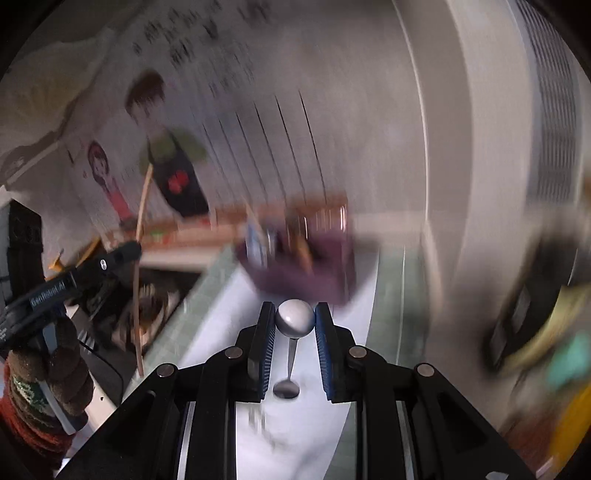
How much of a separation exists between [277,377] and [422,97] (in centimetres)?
45.8

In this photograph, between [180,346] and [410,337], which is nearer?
[410,337]

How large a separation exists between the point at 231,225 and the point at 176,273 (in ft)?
0.69

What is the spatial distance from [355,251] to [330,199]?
0.376 ft

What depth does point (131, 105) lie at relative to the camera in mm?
364

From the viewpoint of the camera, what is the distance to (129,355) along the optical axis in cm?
37.1

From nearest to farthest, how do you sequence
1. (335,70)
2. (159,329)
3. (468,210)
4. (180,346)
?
(468,210), (335,70), (180,346), (159,329)

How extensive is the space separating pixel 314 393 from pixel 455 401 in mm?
254

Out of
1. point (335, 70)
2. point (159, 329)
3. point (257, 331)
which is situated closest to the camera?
point (257, 331)

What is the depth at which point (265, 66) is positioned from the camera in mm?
273

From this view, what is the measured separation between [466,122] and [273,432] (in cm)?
38.7

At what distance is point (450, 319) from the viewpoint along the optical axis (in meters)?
0.23

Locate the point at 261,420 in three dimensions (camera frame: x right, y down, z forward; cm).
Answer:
(-4.5, 22.8, 24.0)

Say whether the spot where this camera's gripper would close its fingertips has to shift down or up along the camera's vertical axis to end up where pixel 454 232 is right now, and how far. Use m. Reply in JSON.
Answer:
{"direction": "up", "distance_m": 0.057}

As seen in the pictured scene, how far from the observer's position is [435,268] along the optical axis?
0.934ft

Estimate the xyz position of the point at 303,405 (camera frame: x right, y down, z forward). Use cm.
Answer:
(1.2, 20.1, 24.7)

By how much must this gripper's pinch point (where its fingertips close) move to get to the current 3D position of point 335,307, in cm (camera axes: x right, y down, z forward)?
(6.5, 5.3, 22.0)

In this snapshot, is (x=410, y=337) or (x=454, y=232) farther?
(x=410, y=337)

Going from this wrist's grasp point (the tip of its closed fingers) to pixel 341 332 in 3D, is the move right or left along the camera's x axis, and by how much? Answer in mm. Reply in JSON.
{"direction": "right", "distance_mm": 19}

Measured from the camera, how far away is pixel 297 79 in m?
0.28

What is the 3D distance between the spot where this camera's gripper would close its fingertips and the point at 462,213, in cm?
17.6

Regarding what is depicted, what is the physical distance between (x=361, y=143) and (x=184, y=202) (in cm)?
45.3

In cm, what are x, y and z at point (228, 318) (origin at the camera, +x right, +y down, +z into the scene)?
(-12.3, 12.5, 39.9)

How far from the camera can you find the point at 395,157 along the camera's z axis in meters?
0.32

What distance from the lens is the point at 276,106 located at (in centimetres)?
32.1

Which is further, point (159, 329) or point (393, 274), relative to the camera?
point (159, 329)

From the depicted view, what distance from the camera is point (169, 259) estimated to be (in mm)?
644
